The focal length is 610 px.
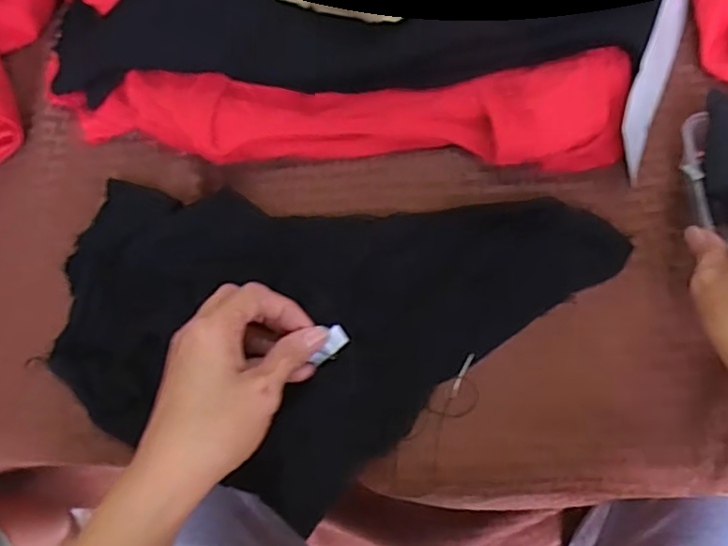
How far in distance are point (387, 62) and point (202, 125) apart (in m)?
0.155

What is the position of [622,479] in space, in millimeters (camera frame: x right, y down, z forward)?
(174, 140, 410)

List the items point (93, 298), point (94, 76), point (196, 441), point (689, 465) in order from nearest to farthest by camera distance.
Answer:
point (196, 441) → point (689, 465) → point (93, 298) → point (94, 76)

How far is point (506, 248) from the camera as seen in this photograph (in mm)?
457

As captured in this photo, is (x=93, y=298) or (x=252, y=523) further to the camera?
(x=252, y=523)

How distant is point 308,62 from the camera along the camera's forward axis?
0.485 metres

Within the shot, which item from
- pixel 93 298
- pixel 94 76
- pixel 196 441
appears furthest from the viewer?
pixel 94 76

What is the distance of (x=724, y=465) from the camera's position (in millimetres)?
401

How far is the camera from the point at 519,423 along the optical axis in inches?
16.53

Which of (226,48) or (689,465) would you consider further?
(226,48)

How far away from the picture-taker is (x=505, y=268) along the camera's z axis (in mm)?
455

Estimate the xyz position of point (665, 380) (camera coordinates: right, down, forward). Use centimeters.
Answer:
(21.2, 7.6, 42.8)

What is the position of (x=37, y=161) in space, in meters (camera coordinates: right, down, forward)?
(-0.278, -0.095, 0.517)

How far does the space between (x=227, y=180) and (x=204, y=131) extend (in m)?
0.043

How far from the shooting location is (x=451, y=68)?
1.586 feet

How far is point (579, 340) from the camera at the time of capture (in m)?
0.441

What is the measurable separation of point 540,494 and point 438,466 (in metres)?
0.075

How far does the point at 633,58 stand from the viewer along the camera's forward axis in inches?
18.45

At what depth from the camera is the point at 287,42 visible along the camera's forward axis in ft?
1.567

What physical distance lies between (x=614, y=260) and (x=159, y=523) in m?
0.363

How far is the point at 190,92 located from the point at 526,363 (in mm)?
329

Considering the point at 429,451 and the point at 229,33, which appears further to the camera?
the point at 229,33

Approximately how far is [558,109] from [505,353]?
187 millimetres
